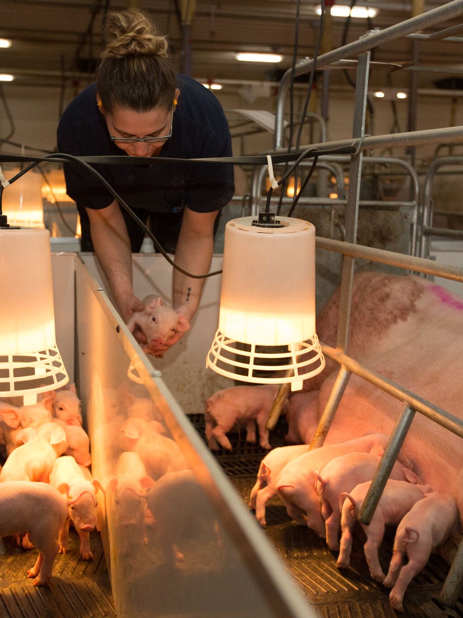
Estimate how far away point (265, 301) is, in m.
1.346
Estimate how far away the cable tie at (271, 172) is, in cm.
134.7
